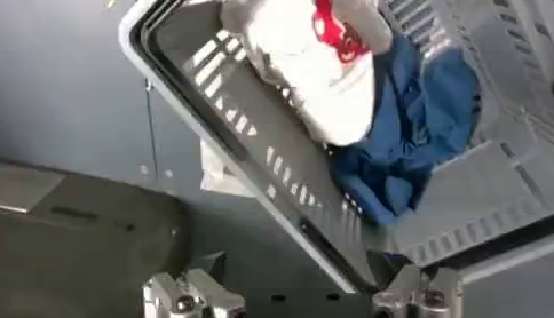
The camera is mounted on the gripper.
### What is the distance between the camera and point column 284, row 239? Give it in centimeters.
56.4

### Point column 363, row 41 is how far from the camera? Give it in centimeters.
37.5

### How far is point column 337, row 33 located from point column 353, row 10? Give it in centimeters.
2.9

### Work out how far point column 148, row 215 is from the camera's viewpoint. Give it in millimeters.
524

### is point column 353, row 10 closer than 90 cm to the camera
Yep.

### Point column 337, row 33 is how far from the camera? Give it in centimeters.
35.9

